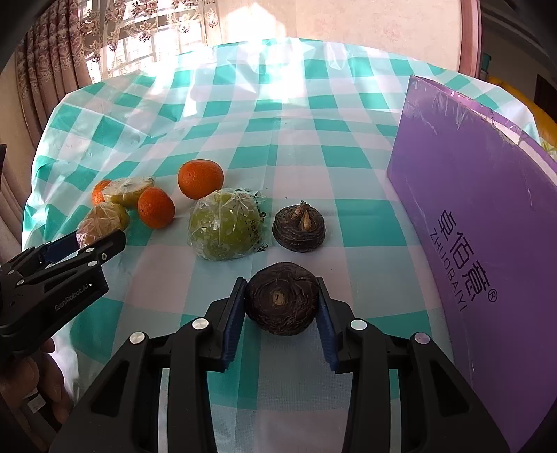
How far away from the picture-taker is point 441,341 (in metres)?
0.10

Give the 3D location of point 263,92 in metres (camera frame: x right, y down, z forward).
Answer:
(-0.038, -0.321, 0.422)

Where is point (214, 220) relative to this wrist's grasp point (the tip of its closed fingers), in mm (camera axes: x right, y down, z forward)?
(-45, -44, 10)

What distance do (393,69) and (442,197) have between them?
471mm

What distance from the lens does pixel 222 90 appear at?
1.358 ft

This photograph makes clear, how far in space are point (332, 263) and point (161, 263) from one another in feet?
0.44

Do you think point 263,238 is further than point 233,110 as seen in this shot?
No

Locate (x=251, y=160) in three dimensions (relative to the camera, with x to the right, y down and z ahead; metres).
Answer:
(-0.035, -0.085, 0.249)

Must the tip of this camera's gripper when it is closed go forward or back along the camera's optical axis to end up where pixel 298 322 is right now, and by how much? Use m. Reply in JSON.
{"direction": "back", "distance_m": 0.032}

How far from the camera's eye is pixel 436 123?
0.10 m

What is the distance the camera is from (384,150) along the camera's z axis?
0.26m

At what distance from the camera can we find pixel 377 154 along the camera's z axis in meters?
0.25

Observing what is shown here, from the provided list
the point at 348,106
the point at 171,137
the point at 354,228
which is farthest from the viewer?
the point at 348,106

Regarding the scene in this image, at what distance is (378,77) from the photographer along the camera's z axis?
0.37 metres

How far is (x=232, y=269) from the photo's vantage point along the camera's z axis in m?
0.15

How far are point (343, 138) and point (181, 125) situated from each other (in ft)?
1.06

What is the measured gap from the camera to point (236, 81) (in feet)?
1.36

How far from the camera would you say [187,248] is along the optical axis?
0.538 feet

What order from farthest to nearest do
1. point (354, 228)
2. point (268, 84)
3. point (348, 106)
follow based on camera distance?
point (268, 84)
point (348, 106)
point (354, 228)

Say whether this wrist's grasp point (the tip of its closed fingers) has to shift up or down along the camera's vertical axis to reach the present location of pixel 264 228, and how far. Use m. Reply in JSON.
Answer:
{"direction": "up", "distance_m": 0.038}

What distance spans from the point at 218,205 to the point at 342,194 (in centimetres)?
11.9

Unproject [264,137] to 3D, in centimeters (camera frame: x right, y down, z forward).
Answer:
(-2.3, -13.7, 29.3)

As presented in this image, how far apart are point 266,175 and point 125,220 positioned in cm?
15.1

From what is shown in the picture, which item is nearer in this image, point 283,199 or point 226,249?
point 226,249

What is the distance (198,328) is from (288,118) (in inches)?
14.30

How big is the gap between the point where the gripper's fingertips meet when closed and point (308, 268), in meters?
0.03

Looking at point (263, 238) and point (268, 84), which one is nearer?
point (263, 238)
